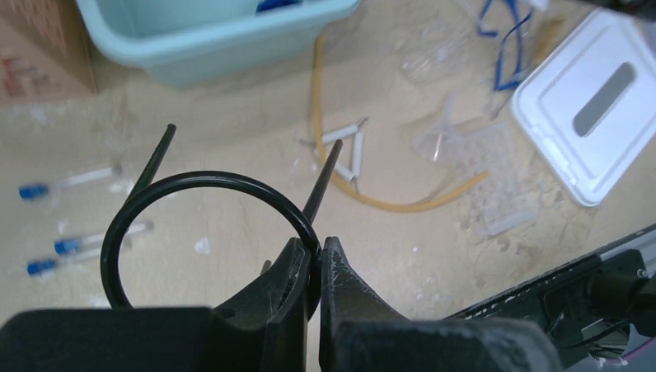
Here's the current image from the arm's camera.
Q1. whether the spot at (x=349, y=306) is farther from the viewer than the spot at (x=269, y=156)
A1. No.

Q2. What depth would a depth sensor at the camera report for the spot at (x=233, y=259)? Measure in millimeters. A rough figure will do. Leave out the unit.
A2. 393

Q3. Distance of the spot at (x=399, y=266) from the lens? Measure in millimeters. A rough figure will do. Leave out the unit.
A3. 441

